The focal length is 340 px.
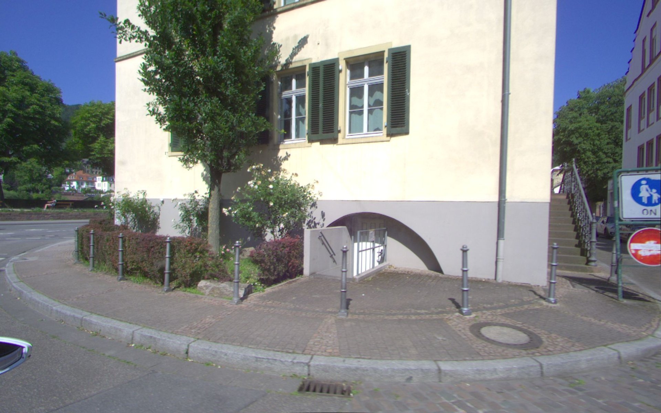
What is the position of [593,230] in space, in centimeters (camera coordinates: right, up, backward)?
(648, -42, -836)

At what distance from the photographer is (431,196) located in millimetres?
7193

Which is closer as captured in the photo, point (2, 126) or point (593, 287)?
point (593, 287)

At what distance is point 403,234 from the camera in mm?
7881

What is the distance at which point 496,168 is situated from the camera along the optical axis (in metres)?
6.65

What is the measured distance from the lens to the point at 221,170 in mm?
7499

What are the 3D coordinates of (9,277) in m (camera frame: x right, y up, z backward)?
(-6.86, -1.32, -7.21)

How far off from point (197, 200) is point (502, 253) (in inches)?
329

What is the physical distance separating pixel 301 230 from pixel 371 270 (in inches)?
94.5

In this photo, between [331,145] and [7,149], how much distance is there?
39.3m

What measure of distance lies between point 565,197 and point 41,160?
40.9 metres

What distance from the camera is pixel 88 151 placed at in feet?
124

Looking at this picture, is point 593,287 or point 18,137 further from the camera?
point 18,137

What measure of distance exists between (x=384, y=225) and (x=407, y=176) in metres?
1.46

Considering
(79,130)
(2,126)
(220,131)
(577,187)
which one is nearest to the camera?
(220,131)

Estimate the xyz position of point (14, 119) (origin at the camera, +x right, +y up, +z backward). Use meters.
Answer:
(-27.40, 7.78, -29.30)

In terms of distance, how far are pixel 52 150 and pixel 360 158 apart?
4047 cm

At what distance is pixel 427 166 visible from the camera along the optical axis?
7242 mm

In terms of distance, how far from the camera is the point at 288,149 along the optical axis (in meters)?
8.81

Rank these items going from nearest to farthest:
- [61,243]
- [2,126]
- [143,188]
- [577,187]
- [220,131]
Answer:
[220,131] → [577,187] → [143,188] → [61,243] → [2,126]

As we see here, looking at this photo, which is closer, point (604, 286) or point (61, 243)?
point (604, 286)

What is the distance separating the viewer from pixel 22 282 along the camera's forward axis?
665 centimetres

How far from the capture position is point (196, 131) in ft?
25.9
